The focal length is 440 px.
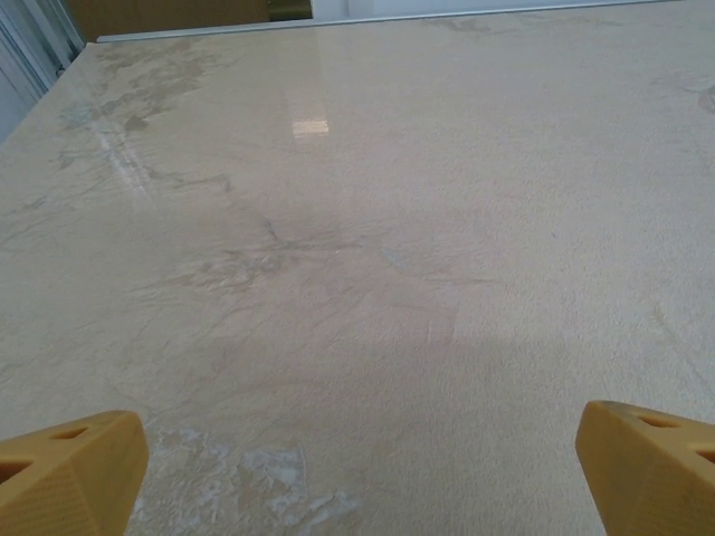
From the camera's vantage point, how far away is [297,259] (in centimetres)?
20.8

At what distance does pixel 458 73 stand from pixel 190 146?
188 millimetres

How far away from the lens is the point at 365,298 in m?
0.19

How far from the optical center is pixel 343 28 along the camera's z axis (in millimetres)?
363

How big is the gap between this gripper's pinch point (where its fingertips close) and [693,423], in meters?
0.06

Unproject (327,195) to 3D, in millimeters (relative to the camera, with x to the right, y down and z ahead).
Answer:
(-13, -37, 234)

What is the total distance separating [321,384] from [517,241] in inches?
4.41

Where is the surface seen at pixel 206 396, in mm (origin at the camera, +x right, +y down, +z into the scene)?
(-57, 51, 168)

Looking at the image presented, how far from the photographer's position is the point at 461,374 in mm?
165

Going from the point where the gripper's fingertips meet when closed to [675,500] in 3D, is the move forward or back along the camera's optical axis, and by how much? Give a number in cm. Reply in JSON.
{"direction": "back", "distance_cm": 2.9}

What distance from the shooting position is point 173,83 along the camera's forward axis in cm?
32.8

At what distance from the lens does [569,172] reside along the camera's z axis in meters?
0.23

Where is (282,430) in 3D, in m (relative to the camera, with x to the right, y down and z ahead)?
(-0.026, 0.060, 0.158)

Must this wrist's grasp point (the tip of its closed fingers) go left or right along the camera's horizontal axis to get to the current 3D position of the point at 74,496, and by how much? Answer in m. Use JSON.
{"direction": "left", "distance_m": 0.048}

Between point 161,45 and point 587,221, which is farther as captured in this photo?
point 161,45

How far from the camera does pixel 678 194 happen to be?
0.21m

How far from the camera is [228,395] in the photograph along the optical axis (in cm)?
16.7

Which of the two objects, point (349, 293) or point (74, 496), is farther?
point (349, 293)

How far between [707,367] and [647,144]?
0.14 m

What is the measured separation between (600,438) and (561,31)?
1.122ft

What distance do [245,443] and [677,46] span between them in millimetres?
374

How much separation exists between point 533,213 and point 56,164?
28.6cm

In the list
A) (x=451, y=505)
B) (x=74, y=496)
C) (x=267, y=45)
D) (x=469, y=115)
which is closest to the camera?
(x=74, y=496)

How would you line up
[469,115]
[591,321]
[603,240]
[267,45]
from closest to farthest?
[591,321] < [603,240] < [469,115] < [267,45]

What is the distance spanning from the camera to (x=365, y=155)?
0.25 m

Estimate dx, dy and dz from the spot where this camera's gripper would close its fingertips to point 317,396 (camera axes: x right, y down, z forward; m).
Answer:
(-0.014, 0.016, 0.071)

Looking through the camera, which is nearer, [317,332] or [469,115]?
[317,332]
